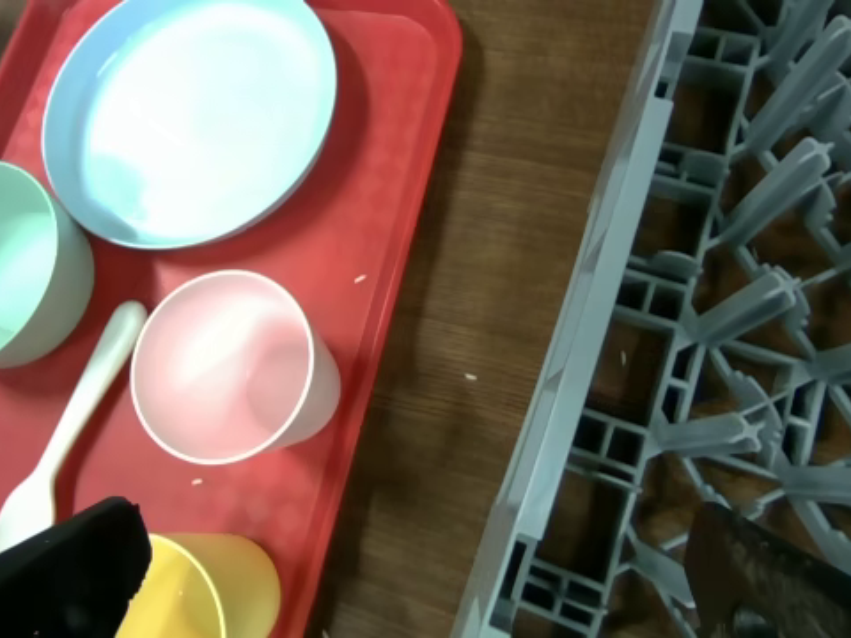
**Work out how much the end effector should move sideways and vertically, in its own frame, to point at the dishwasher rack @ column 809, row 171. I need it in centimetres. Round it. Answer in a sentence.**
In gripper coordinates, pointing the fingers straight at the dishwasher rack @ column 809, row 171 calls for a shift of 14 cm right and 3 cm up.

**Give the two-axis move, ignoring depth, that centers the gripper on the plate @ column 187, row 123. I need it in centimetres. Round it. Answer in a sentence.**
The end effector points straight at the plate after shifting 14 cm left and 3 cm up.

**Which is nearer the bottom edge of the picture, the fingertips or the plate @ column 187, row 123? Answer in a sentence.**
The fingertips are closer to the bottom edge than the plate @ column 187, row 123.

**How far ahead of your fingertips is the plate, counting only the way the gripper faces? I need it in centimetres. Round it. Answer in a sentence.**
The forward offset of the plate from the gripper's fingertips along the approach axis is 30 cm.

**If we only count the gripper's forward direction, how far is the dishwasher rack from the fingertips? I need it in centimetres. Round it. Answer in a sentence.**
The gripper's remaining advance to be level with the dishwasher rack is 14 cm.

